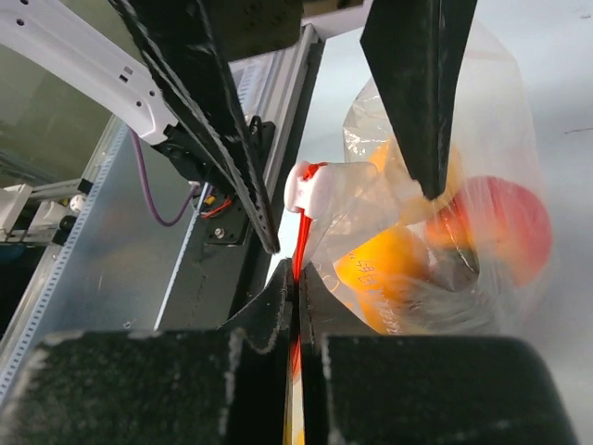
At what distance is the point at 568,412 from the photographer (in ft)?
0.82

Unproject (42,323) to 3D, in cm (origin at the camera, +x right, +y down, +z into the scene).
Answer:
(-47.7, 18.1, 66.0)

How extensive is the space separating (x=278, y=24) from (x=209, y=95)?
65 millimetres

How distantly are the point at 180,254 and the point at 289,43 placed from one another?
0.44 m

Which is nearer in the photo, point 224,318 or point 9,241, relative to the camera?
point 224,318

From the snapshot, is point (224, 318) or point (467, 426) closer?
point (467, 426)

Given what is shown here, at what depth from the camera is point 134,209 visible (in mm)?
667

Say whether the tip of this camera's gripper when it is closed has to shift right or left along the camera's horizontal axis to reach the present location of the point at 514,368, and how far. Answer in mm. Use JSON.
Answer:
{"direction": "right", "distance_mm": 20}

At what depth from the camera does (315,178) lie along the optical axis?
130mm

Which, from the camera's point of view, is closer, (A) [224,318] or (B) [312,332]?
(B) [312,332]

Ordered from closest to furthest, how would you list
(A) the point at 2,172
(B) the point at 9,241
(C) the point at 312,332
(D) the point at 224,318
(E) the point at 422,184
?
(C) the point at 312,332 < (E) the point at 422,184 < (D) the point at 224,318 < (B) the point at 9,241 < (A) the point at 2,172

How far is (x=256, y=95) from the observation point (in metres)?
0.61

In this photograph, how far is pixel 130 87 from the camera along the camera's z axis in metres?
0.38

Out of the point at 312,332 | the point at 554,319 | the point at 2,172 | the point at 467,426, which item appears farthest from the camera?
the point at 2,172

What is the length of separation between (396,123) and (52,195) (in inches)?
36.32

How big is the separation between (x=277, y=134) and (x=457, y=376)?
20.79 inches

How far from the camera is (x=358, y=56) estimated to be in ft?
1.74

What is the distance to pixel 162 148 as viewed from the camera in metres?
0.43

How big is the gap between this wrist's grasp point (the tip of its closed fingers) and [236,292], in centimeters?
32.1

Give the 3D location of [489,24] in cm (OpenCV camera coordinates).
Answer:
(22.7, -24.1, 43.0)

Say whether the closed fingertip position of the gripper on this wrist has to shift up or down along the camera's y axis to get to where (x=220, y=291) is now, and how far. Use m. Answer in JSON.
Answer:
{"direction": "down", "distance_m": 0.068}

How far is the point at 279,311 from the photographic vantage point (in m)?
0.09

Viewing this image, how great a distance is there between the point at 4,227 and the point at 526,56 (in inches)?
38.68

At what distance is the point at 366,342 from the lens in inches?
1.33

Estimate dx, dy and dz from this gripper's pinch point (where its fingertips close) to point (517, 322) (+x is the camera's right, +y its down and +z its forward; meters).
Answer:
(0.175, 0.061, 0.137)

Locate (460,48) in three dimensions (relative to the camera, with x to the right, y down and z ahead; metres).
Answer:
(0.053, -0.058, 0.118)

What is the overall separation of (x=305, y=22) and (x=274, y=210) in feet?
1.21
